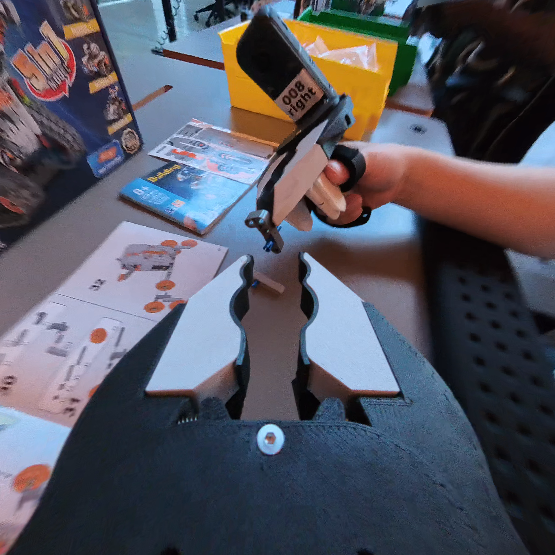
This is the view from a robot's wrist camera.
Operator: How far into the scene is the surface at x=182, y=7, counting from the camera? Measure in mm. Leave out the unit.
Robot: 3647
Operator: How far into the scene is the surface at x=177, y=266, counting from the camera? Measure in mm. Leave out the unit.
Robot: 238
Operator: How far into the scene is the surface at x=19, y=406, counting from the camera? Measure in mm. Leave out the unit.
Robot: 159
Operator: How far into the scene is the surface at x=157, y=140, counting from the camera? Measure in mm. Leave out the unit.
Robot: 368
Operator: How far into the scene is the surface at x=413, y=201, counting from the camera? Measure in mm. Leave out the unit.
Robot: 264
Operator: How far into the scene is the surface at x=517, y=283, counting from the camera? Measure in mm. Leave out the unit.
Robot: 249
